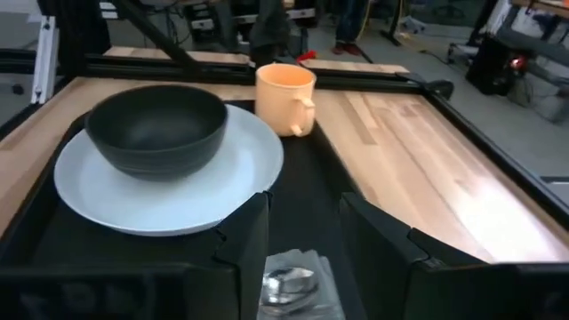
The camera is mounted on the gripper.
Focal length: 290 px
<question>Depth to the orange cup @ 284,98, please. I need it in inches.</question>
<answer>About 16 inches from the camera.</answer>
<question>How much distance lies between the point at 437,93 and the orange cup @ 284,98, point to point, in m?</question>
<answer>Roughly 0.41 metres in a straight line.</answer>
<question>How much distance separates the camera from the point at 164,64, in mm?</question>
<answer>595 millimetres, roughly.</answer>
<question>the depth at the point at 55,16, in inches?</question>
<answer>Somewhere near 19 inches.</answer>
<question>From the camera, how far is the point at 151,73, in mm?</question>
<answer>The depth is 569 millimetres.</answer>
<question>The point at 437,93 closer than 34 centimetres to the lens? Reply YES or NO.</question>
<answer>NO.</answer>
